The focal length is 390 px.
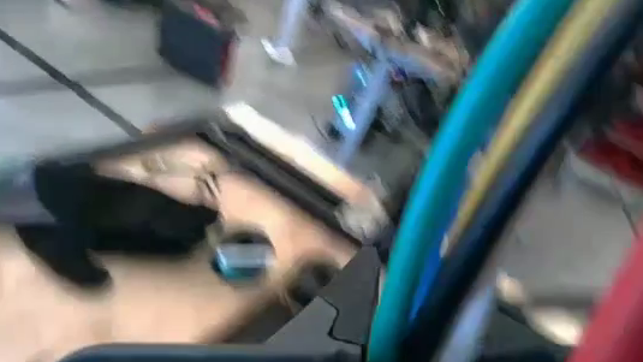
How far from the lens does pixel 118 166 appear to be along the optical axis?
1.787ft

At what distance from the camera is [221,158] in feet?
2.147

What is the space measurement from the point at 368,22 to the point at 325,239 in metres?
1.999

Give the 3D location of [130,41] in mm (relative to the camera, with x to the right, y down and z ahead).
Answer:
(-1355, -991, 2891)

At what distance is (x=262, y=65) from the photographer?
3.378 meters

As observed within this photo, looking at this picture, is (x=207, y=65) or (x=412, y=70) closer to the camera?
(x=412, y=70)

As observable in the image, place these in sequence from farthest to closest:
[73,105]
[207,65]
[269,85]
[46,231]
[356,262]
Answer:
[269,85]
[207,65]
[73,105]
[46,231]
[356,262]

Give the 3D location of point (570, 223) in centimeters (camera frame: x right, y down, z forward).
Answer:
(196.1, 33.0, 291.8)

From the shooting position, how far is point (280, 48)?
142.43 inches

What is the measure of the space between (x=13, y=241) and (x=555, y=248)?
2894 millimetres

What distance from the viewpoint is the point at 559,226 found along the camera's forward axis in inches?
110.35

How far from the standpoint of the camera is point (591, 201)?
3.387 meters

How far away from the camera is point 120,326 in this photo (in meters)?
0.366

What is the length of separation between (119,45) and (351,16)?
5.357 ft

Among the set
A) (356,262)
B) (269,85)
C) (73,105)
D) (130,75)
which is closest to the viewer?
(356,262)

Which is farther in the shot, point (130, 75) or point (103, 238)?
point (130, 75)

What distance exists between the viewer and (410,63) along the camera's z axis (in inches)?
87.83

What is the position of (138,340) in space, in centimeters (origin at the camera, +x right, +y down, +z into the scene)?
(-16.8, 14.8, 36.1)

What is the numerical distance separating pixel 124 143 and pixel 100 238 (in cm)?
20.1

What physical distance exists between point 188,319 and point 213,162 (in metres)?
0.296

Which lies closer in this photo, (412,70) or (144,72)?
(412,70)

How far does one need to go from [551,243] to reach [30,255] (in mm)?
2879

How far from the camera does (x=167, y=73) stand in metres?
2.713
